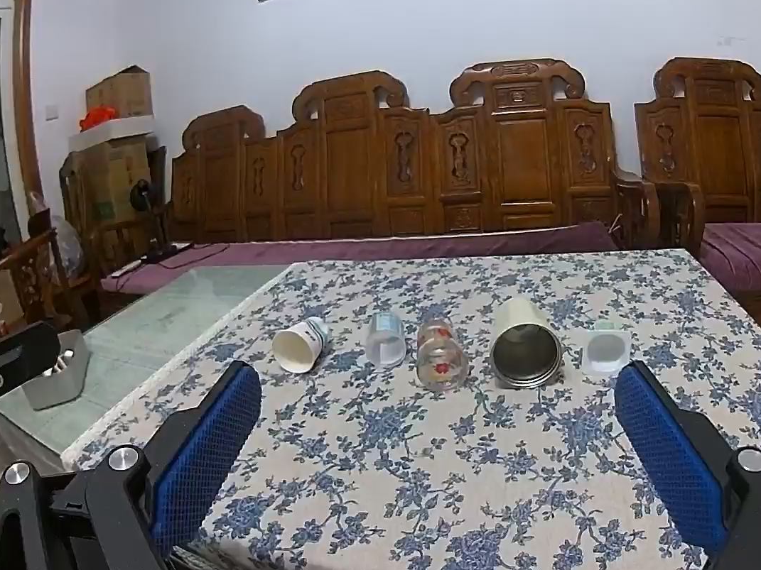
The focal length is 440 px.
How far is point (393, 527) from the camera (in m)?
0.34
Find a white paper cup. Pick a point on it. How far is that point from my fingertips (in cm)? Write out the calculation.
Where the fingertips would meet: at (441, 365), depth: about 12.9 cm
White paper cup: at (299, 344), depth: about 60.7 cm
Forward = object depth - fingertip depth = 60.7 - 12.9 = 47.8 cm
Right of the fingertips: about -20.3 cm
Down from the fingertips: about 11.0 cm
Straight-line distance = sqrt(forward^2 + right^2 + down^2) = sqrt(47.8^2 + (-20.3)^2 + 11.0^2) = 53.1 cm
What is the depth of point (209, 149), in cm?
194.3
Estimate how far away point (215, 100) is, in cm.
192.3
